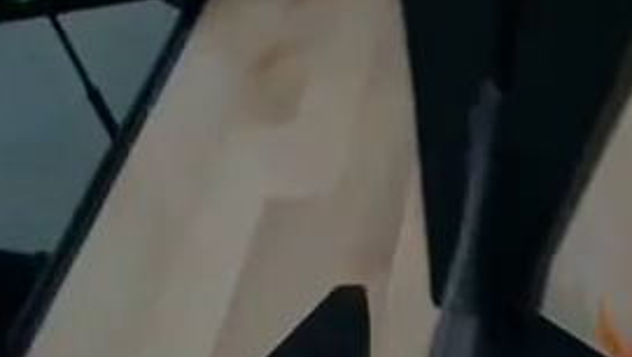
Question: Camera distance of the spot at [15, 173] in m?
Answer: ~1.837 metres

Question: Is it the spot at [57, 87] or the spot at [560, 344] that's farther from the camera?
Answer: the spot at [57, 87]

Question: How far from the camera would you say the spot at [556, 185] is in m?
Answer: ~0.080 metres

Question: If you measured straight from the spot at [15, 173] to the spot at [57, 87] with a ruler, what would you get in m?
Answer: ~0.314 metres

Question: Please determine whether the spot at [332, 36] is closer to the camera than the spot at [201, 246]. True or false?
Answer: false

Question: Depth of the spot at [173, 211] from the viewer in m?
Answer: ~0.469 metres

